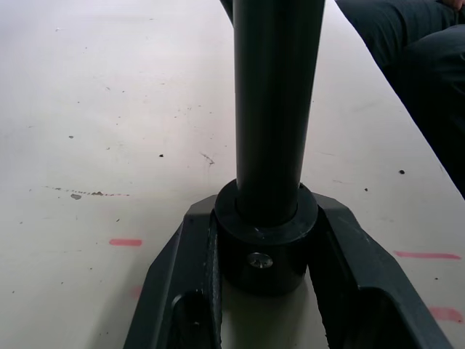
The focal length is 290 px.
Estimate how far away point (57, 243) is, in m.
0.103
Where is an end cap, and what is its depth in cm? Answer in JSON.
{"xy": [262, 244], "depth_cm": 6.8}
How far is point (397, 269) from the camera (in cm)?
6.0
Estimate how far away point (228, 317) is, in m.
0.085
